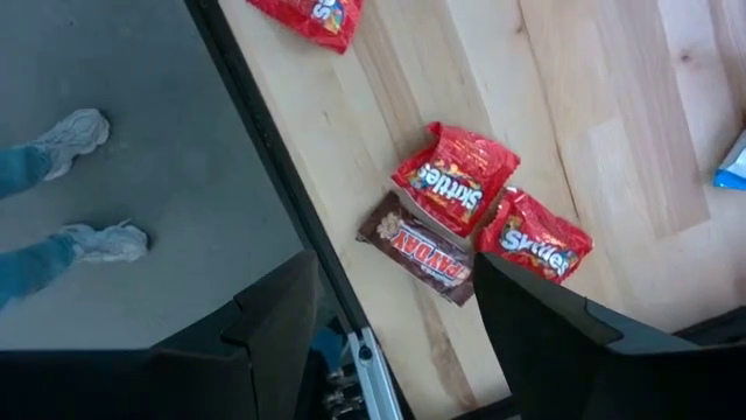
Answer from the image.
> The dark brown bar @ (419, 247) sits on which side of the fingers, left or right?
right
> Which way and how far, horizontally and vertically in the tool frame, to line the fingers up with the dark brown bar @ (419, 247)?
right 2.2 cm and down 6.2 cm
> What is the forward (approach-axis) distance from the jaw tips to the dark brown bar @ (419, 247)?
14.0 cm
